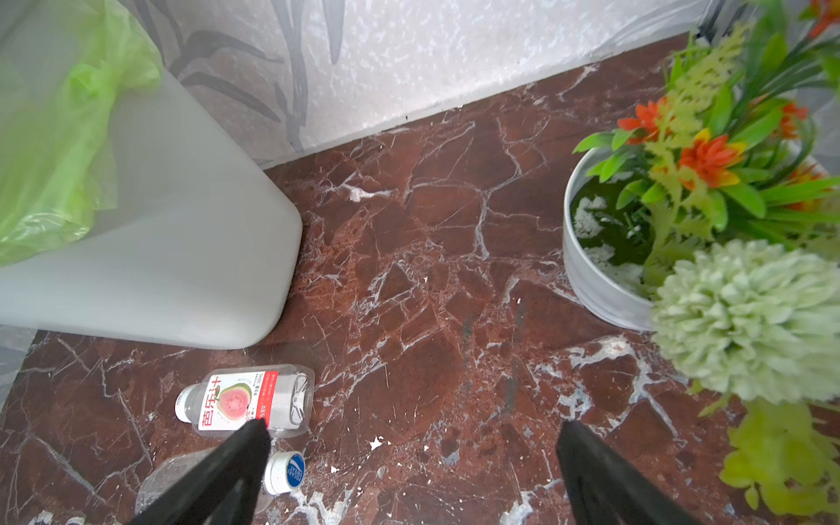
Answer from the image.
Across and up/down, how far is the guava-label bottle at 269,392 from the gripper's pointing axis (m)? left: 0.137m; down: 0.154m
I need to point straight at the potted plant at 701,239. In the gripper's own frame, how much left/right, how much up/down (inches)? right: 5.6in; up: 1.3in
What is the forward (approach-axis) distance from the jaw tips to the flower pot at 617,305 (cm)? 9.5cm
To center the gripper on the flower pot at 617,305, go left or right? right
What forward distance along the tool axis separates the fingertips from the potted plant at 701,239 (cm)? 6.8cm
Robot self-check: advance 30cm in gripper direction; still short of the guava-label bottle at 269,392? no
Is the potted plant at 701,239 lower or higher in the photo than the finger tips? higher
